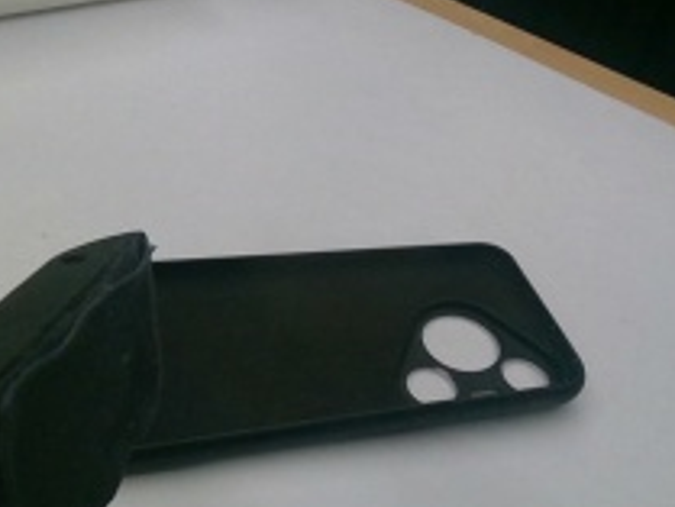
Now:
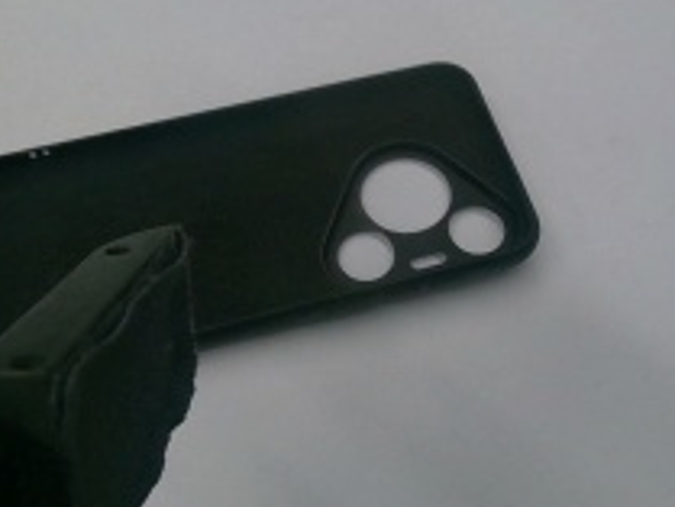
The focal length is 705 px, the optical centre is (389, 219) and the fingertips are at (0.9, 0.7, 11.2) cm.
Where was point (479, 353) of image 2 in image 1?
[541, 476]
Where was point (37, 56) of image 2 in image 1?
[127, 198]
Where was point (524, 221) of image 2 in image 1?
[568, 367]
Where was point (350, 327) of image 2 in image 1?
[420, 443]
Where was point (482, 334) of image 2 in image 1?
[541, 460]
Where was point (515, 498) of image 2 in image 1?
out of view
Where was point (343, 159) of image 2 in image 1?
[405, 307]
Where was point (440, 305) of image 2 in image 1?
[500, 433]
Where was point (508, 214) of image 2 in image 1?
[551, 365]
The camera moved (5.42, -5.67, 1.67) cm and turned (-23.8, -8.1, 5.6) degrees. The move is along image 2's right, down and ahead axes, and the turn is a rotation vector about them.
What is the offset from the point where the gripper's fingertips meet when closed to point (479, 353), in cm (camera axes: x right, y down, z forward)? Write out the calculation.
In image 1: (541, 476)
Lens distortion: small
With the camera's turn undone = (541, 476) rotated by (23.8, 8.1, -5.6) degrees = (649, 156)
Disparity in y = 156 - 353 = -197 px
Pixels from centre = 156 - 219 = -63 px
Depth = (focal length × move down - pixels from centre × move ahead) / disparity = (705 × (-5.67) - (-63) × 1.67) / (-197) = (-3997.35 - (-105.21)) / (-197) = -3892.14 / (-197) = 19.8 cm
Right of the camera = (x - centre x) × depth / focal length = (479 - 389) × 19.8 / 705 = 2.5 cm
Down from the camera = (y - centre y) × depth / focal length = (353 - 219) × 19.8 / 705 = 3.8 cm
From the fingertips = (right, down, depth) - fingertips = (2.5, 3.8, 19.8) - (0.9, 0.7, 11.2) = (1.6, 3.1, 8.6) cm
Between the fingers? no
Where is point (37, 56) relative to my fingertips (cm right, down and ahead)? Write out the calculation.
In image 1: (127, 198)
Lens distortion: small
With the camera's turn undone = (127, 198) rotated by (23.8, 8.1, -5.6) degrees = (201, -85)
Disparity in x = 201 - 37 = 164 px
Pixels from centre = 201 - 389 = -188 px
Depth = (focal length × move right - pixels from centre × move ahead) / disparity = (705 × 5.42 - (-188) × 1.67) / 164 = (3821.1 - (-313.96)) / 164 = 4135.06 / 164 = 25.2 cm
Right of the camera = (x - centre x) × depth / focal length = (37 - 389) × 25.2 / 705 = -12.6 cm
Down from the camera = (y - centre y) × depth / focal length = (56 - 219) × 25.2 / 705 = -5.8 cm
From the fingertips = (right, down, depth) - fingertips = (-12.6, -5.8, 25.2) - (0.9, 0.7, 11.2) = (-13.5, -6.5, 14.0) cm
Between the fingers? no
